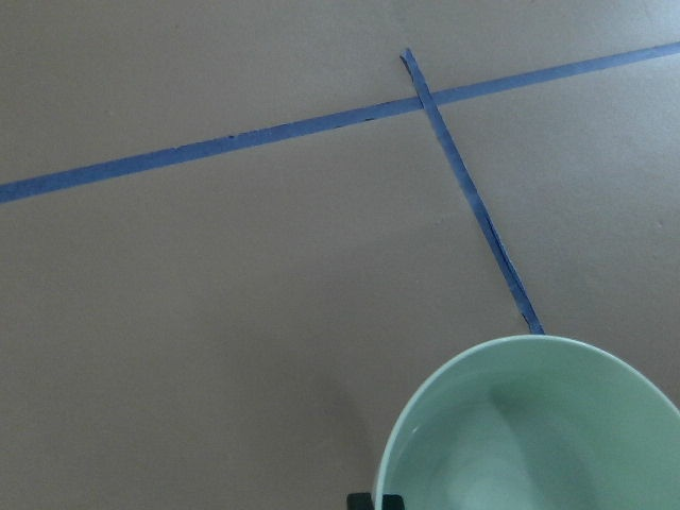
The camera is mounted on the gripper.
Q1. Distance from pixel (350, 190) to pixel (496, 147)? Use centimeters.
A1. About 11.3 centimeters, straight-line.

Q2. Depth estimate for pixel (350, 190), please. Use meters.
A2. 0.297 meters, roughly.

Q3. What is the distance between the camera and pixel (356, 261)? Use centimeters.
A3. The camera is 28.4 centimeters from pixel (356, 261).

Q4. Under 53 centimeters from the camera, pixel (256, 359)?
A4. Yes

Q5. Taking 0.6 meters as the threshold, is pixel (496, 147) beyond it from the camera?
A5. No

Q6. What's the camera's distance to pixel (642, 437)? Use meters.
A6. 0.201 meters.

